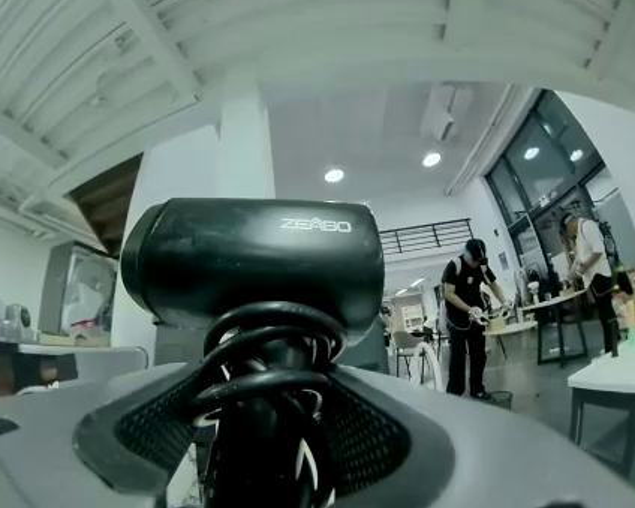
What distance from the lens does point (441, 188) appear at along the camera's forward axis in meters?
7.20

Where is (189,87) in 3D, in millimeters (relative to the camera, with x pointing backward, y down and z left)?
(-1079, -1082, 763)

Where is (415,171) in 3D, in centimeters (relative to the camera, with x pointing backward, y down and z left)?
(-669.9, -247.2, -307.5)

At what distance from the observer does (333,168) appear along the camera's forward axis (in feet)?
20.16

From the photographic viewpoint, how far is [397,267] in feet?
21.31

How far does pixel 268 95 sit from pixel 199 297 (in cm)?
156.1

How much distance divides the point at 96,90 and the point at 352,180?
648.9 cm

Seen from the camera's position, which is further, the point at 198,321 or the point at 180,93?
the point at 180,93

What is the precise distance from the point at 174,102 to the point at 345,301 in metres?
1.73

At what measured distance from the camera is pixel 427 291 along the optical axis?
7120 millimetres

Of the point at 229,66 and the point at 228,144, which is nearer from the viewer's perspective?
the point at 228,144

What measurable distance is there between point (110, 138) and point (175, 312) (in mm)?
2043

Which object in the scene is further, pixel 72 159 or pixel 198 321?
pixel 72 159

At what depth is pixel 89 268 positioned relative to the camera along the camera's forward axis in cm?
131.6

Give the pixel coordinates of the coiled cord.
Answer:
[261,379]

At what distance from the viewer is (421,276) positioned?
6.92m

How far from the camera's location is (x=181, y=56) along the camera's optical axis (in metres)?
0.97

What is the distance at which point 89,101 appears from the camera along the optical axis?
920 millimetres
